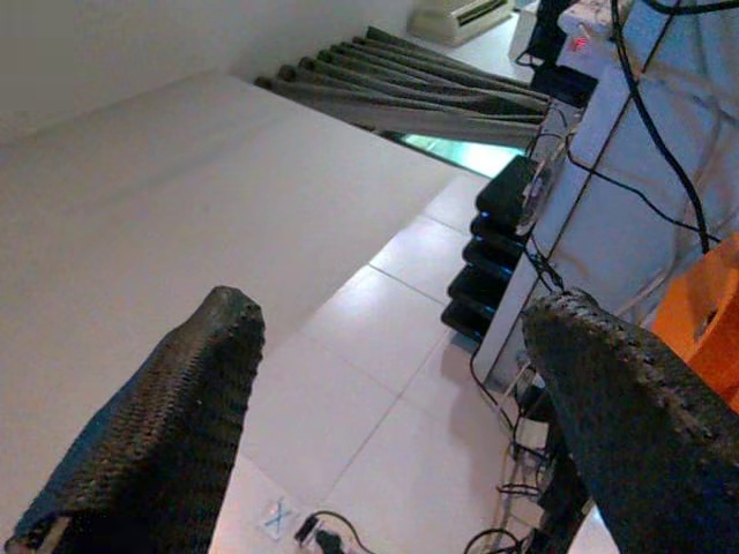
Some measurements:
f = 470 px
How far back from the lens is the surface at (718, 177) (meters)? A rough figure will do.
0.52 meters.
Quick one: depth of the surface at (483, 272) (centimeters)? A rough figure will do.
103 centimeters.
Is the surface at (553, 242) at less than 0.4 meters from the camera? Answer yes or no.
No.
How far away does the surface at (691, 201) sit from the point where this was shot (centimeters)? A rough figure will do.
55 centimeters.
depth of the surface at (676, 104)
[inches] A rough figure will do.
20 inches.
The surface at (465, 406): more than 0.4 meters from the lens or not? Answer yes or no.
Yes.
